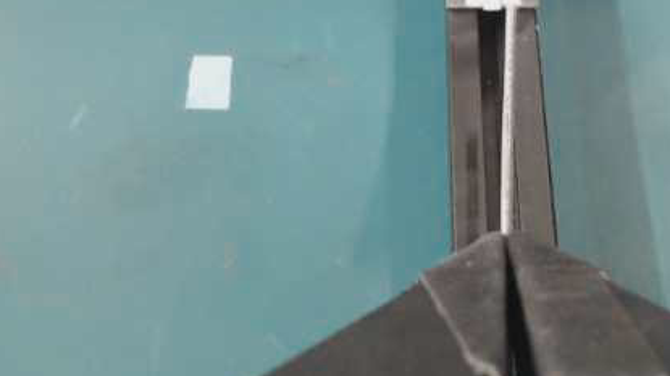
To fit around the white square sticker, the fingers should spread 1 cm.
